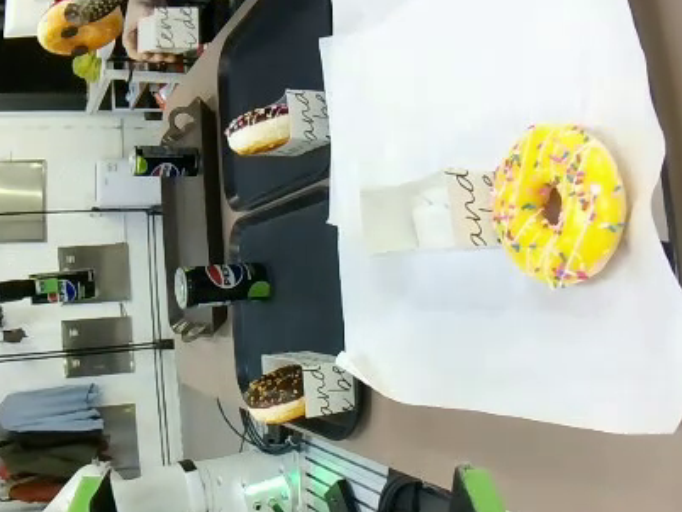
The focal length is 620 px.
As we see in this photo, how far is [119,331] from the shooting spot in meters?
3.102

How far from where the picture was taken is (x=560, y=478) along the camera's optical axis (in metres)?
0.370

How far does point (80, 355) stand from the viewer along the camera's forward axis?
9.856ft

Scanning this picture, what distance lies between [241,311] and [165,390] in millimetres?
2544

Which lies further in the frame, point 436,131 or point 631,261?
point 436,131

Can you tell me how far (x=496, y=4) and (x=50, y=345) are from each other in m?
3.090

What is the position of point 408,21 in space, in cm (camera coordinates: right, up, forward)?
(5.5, 18.2, 45.7)

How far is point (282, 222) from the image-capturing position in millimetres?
686

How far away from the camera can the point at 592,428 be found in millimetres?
326

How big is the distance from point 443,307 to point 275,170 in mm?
332

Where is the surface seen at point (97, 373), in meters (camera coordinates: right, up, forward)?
(-1.262, -0.607, 3.008)

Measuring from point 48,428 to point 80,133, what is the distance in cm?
160.3

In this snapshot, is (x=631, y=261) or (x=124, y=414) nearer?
(x=631, y=261)

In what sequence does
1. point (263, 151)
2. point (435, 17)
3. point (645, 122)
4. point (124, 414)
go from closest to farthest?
point (645, 122), point (435, 17), point (263, 151), point (124, 414)

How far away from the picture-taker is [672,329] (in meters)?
0.281

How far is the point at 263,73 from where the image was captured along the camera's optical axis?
72.4cm

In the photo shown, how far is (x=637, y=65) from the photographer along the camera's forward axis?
294 mm
